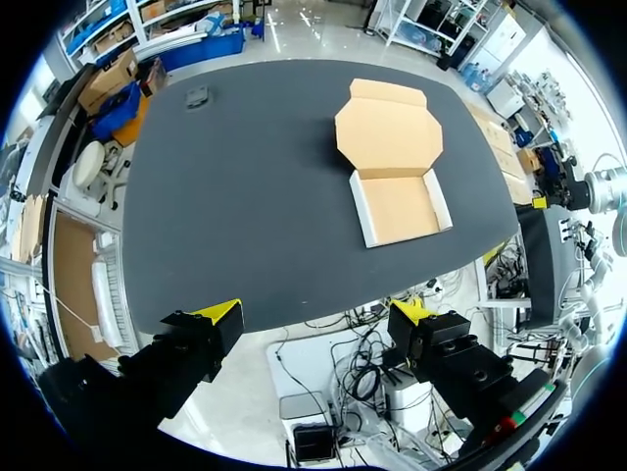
Q: Measure the box at [396, 185] to the spot at pixel [448, 254], straight line.
A) 38.6 centimeters
B) 75.2 centimeters
C) 10.2 centimeters
D) 19.8 centimeters
A: D) 19.8 centimeters
Q: What's the z-distance of the spot at pixel [259, 176] from the camera?
A) 70.3 centimeters
B) 10.7 centimeters
C) 20.1 centimeters
D) 37.6 centimeters
A: D) 37.6 centimeters
Q: Where along the depth axis is the box at [396, 185], counting from the camera?
A) 24.6 centimeters
B) 118.3 centimeters
C) 70.1 centimeters
D) 41.5 centimeters
A: D) 41.5 centimeters
Q: how far between the spot at pixel [375, 351] and the spot at pixel [407, 211]
A) 86.5 centimeters
B) 48.5 centimeters
A: A) 86.5 centimeters
Q: How far into the scene is the spot at pixel [376, 313], counting from the camera?
A) 104.9 centimeters
B) 64.3 centimeters
A: A) 104.9 centimeters
Q: the camera and the spot at pixel [211, 84] less than 96 centimeters apart?
A) Yes
B) No
A: A) Yes
